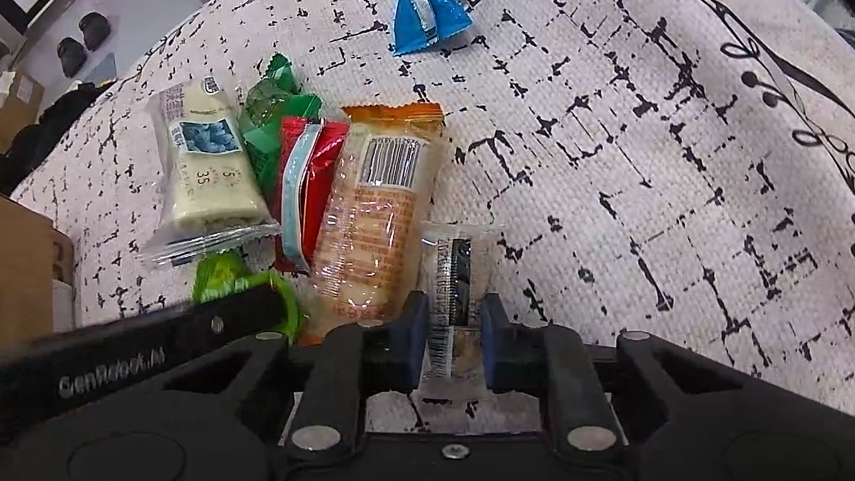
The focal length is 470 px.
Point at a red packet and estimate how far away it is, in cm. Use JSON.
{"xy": [310, 143], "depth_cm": 18.6}
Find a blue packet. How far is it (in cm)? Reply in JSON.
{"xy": [429, 15], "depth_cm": 21.1}
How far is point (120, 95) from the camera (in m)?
0.305
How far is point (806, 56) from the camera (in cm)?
15.1
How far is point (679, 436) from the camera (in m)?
0.052
